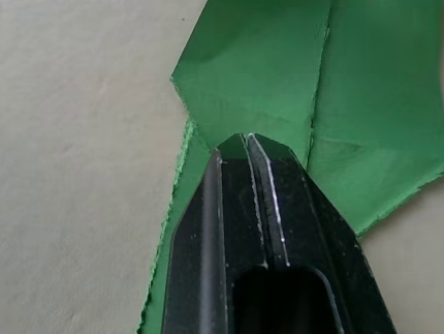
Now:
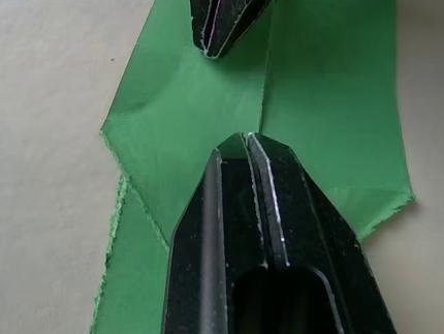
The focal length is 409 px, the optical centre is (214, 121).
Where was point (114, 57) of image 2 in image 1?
[184, 17]
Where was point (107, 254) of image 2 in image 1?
[174, 186]
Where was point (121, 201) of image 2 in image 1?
[187, 142]
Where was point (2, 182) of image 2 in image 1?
[77, 112]
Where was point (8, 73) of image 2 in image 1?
[86, 19]
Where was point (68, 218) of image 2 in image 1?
[138, 150]
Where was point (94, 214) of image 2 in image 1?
[162, 149]
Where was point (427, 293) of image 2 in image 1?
out of view
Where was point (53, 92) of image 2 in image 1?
[127, 40]
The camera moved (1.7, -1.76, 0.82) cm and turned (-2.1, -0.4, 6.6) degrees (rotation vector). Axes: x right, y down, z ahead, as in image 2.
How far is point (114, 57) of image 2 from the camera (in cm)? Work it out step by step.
Match in image 1: (184, 17)
Lens distortion: small
With the camera's turn undone = (184, 17) rotated by (2.1, 0.4, -6.6) degrees = (174, 5)
Parallax in x = 174 - 114 = 60 px
Pixels from centre = 174 - 214 = -40 px
Depth = (focal length · move right - pixels from centre · move ahead) / parallax = (409 · 1.7 - (-40) · 0.82) / 60 = (695.3 - (-32.8)) / 60 = 728.1 / 60 = 12.1 cm
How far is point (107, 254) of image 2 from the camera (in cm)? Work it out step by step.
Match in image 1: (174, 186)
Lens distortion: small
With the camera's turn undone = (174, 186) rotated by (2.1, 0.4, -6.6) degrees = (184, 175)
Parallax in y = 175 - 254 = -79 px
Pixels from centre = 175 - 121 = 54 px
Depth = (focal length · move down - pixels from centre · move ahead) / parallax = (409 · (-1.76) - 54 · 0.82) / (-79) = (-719.84 - 44.28) / (-79) = -764.12 / (-79) = 9.7 cm
